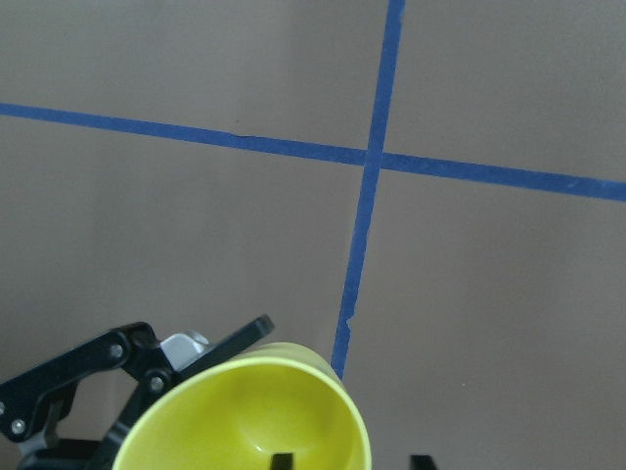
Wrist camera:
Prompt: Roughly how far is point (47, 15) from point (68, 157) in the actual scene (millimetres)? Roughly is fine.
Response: Around 117 mm.

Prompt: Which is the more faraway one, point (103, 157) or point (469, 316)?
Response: Point (103, 157), I'd say.

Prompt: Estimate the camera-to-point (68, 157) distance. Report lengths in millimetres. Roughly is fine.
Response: Approximately 361 mm.

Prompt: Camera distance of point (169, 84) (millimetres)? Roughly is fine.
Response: Maybe 325 mm.

